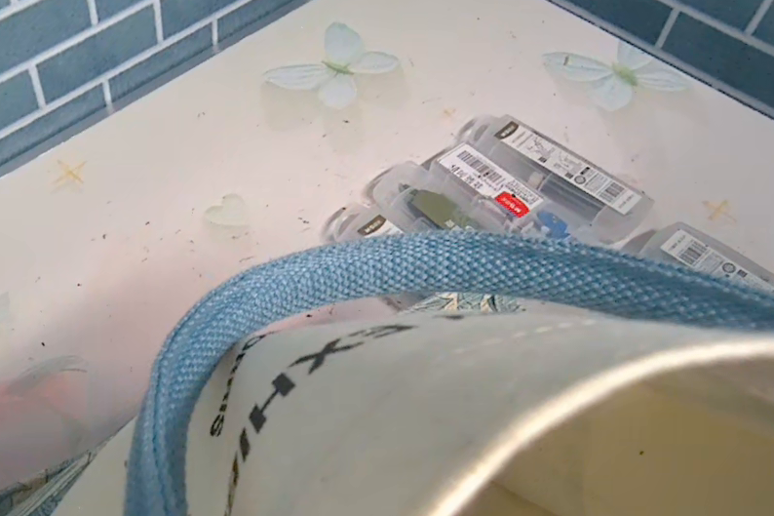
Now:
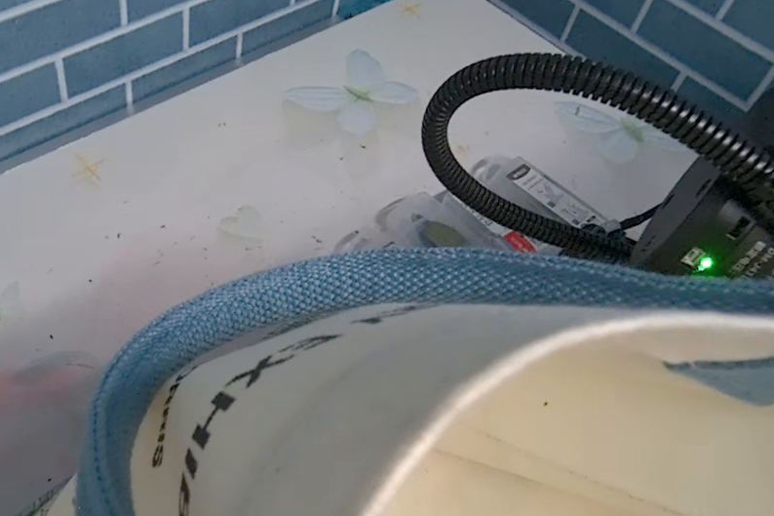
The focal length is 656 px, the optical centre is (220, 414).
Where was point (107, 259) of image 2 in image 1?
[94, 262]
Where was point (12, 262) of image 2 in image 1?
[0, 274]
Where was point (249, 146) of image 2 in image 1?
[230, 133]
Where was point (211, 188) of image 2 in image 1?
[194, 180]
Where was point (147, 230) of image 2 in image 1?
[132, 228]
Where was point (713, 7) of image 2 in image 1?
out of view
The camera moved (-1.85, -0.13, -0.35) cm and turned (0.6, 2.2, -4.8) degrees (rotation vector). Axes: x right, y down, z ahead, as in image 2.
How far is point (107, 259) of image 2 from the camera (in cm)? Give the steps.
Match in image 1: (94, 262)
Lens distortion: small, but non-square pixels can throw off triangulation
Depth: about 48.6 cm
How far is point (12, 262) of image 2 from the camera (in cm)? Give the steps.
Match in image 1: (0, 274)
Lens distortion: small, but non-square pixels can throw off triangulation
Depth: about 48.3 cm
